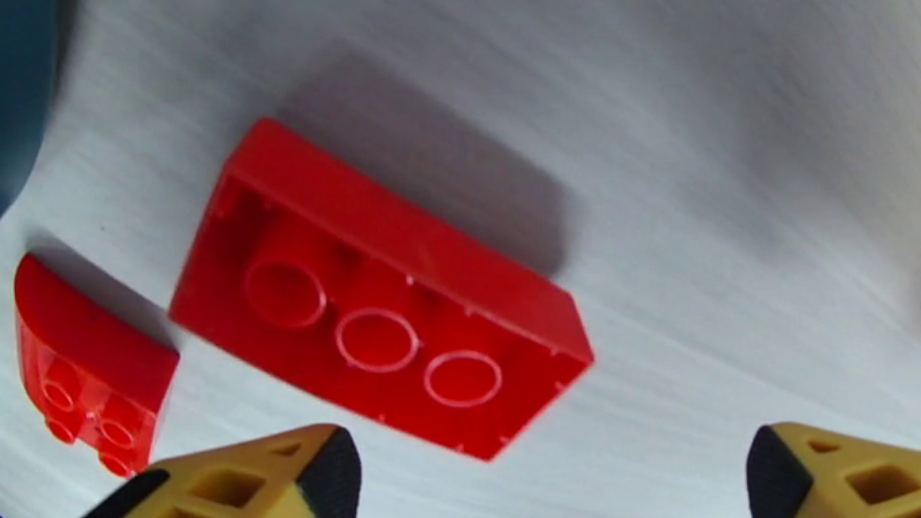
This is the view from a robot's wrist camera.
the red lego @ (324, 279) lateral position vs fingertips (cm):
left 3.2
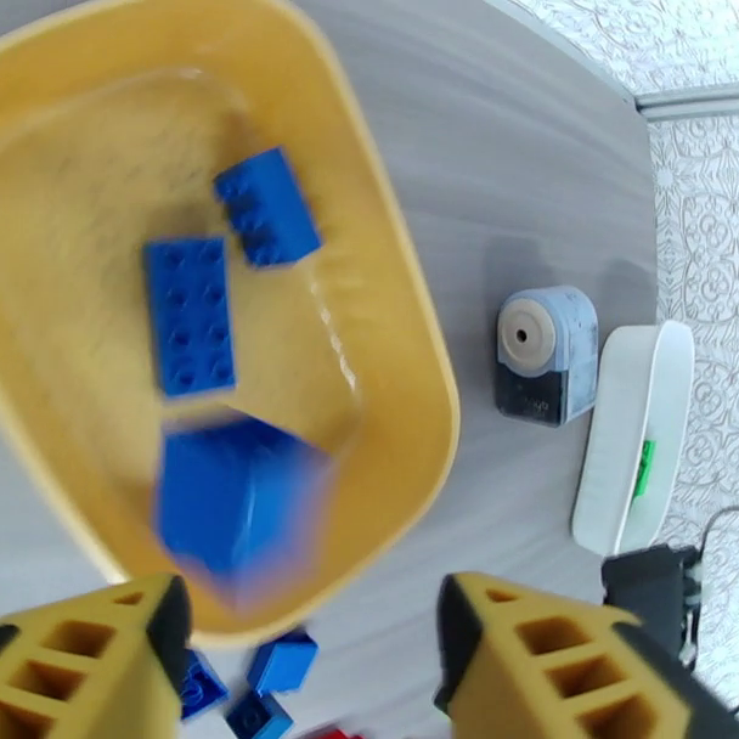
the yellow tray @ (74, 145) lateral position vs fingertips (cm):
left 9.6
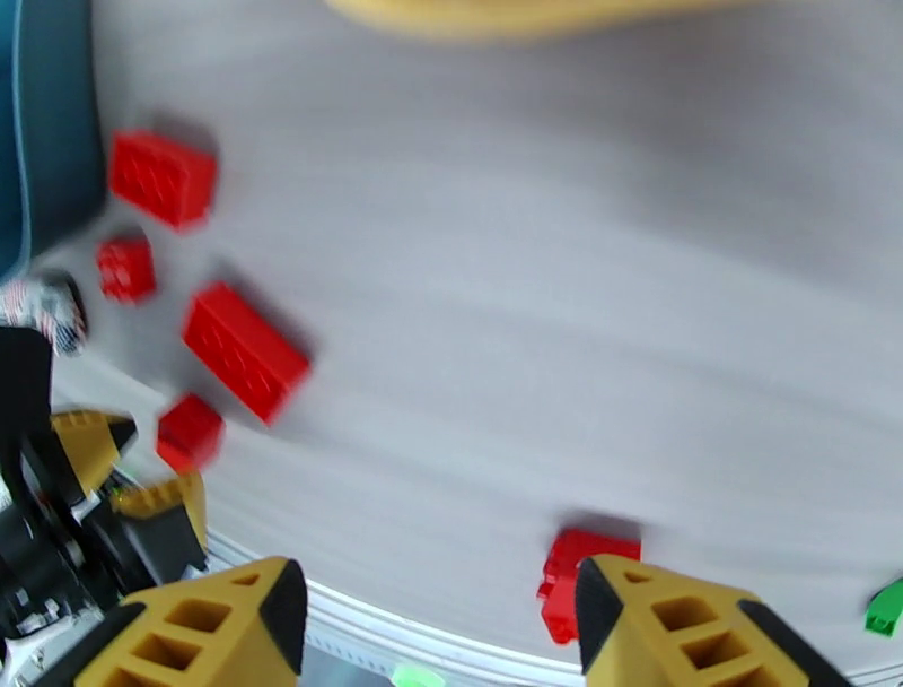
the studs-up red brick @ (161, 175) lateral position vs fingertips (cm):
left 13.0
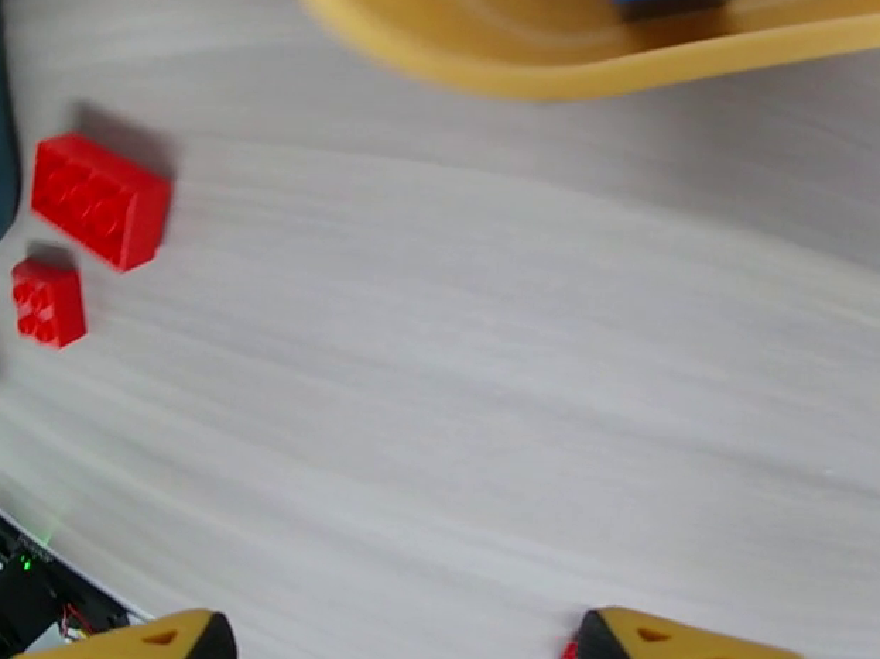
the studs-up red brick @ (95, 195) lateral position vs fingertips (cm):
left 11.8
